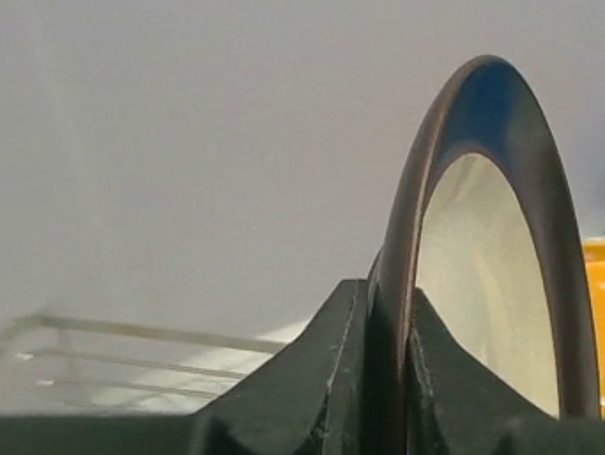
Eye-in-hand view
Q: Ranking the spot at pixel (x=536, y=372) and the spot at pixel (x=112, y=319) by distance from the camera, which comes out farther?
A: spot at pixel (x=112, y=319)
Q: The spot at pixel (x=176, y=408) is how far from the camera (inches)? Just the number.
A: 22.8
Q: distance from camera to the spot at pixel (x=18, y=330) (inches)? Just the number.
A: 21.0
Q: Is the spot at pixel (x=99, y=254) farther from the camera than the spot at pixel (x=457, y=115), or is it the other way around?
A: spot at pixel (x=99, y=254)
